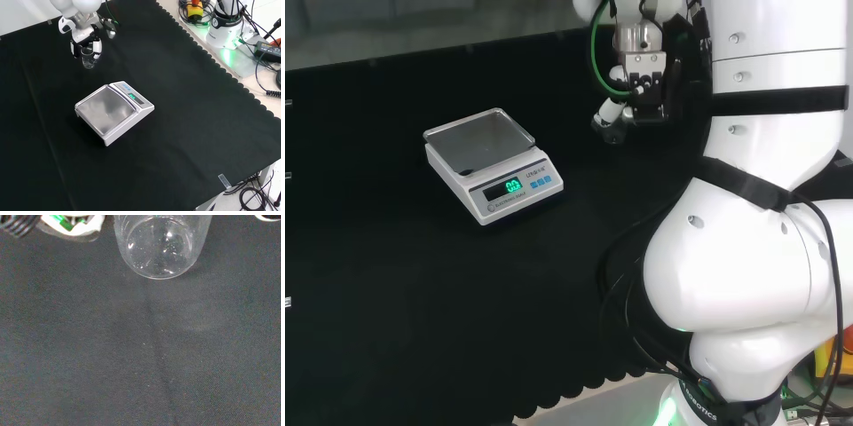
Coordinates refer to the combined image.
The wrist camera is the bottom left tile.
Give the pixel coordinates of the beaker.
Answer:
[161,243]

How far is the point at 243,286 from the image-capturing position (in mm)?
205

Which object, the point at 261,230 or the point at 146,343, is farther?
the point at 261,230

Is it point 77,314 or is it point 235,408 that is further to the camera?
point 77,314

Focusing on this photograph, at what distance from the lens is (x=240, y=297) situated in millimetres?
200

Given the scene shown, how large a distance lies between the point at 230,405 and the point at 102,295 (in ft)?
0.385

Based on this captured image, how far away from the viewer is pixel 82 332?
19.2 centimetres

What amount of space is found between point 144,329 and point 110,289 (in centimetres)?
4.3

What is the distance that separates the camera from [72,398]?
0.173 meters

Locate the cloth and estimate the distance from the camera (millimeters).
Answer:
[145,355], 183 millimeters

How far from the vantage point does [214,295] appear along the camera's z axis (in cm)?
20.1

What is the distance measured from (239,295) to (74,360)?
12.8 cm

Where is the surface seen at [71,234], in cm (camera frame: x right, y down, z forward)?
(-6.1, -7.4, 23.1)

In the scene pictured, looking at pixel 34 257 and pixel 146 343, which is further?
pixel 34 257

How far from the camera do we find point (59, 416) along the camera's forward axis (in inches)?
6.63

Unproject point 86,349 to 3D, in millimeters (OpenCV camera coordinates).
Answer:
(-38, 20, 186)

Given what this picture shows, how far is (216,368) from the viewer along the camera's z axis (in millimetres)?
178

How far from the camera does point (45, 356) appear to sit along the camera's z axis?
185mm

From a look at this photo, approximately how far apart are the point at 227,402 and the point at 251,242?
5.22 inches
